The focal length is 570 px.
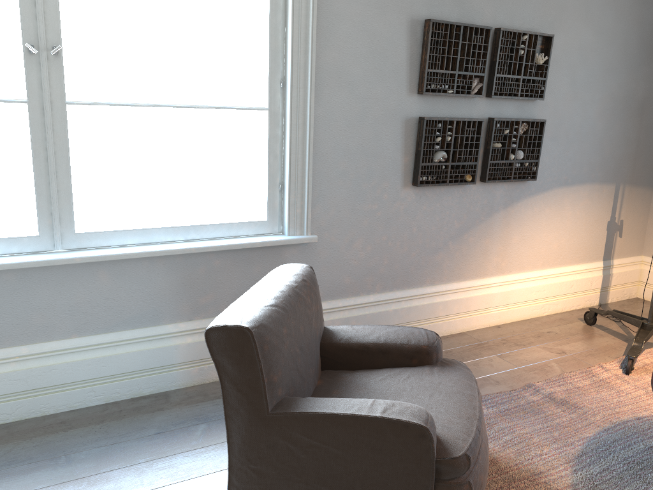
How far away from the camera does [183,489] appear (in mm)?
2218

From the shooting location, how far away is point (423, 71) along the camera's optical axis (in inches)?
129

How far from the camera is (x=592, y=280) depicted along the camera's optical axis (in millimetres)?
4459

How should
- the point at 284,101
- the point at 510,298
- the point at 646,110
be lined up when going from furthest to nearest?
the point at 646,110
the point at 510,298
the point at 284,101

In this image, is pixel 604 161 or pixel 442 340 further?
pixel 604 161

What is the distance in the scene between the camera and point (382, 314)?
139 inches

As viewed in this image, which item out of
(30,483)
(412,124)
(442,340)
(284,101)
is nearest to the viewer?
(30,483)

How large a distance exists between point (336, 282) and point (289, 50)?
4.40ft

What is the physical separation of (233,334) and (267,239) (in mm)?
1263

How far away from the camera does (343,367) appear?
244 centimetres

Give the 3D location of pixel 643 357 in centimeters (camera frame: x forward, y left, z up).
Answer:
(347, -194, -71)

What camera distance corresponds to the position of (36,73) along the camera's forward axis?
2.45 metres

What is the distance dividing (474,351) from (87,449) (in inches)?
90.1

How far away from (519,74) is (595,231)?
1.53m

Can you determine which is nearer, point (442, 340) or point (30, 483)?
point (30, 483)

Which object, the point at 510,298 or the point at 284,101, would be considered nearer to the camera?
the point at 284,101

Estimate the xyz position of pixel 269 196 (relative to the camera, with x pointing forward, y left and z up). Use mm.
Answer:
(3088, 312, 243)

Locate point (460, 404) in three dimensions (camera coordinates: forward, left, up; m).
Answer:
(2.04, -0.48, -0.59)

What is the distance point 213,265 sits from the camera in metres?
2.98

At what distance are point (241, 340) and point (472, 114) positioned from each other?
2.41m

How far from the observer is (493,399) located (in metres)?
2.93

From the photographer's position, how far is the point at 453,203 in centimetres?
367

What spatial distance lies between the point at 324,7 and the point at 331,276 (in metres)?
1.48
